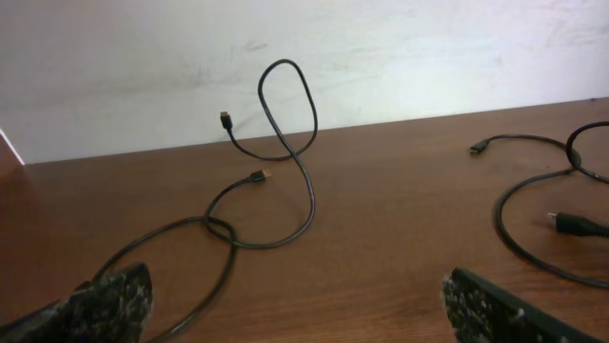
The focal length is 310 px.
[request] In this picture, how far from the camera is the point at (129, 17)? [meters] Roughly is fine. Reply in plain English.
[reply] The z-distance from the camera to the point at (129, 17) is 0.52 metres.
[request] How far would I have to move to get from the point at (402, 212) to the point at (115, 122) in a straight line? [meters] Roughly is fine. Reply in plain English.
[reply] The 3D distance between the point at (402, 212) and the point at (115, 122) comes to 0.56 metres.
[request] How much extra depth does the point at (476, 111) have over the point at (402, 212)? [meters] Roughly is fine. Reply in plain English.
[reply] The extra depth of the point at (476, 111) over the point at (402, 212) is 0.24 metres.
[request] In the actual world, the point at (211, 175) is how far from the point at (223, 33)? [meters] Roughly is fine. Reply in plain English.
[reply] Between the point at (211, 175) and the point at (223, 33), the distance is 0.25 metres.
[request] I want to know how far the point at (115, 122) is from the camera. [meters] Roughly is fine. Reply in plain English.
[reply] From the lens, the point at (115, 122) is about 0.60 metres away.
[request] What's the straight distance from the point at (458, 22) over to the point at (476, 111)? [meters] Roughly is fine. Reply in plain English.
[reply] A string stretched from the point at (458, 22) to the point at (476, 111) would measure 0.18 metres.
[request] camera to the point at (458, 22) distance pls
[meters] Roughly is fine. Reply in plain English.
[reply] Measured from the camera, the point at (458, 22) is 0.54 metres away.
